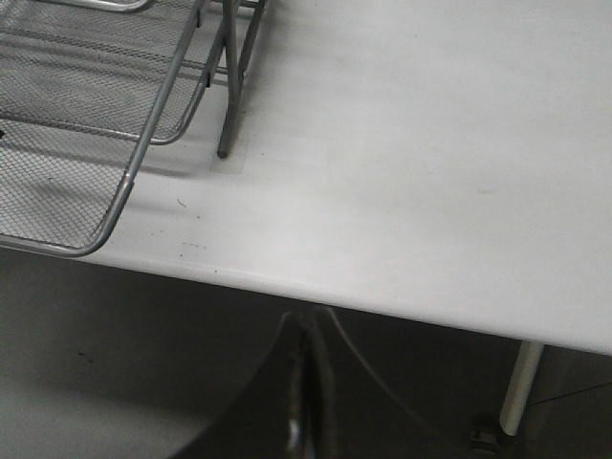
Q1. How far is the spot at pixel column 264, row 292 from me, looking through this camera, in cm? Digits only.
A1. 38.5

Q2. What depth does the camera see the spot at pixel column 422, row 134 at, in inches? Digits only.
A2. 18.1

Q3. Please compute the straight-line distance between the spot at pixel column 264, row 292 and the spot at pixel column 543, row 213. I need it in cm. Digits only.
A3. 25.8

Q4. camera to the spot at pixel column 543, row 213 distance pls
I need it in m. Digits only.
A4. 0.424

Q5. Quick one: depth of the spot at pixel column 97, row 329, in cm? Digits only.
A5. 112.6

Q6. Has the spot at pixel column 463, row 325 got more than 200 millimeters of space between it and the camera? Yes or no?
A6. Yes

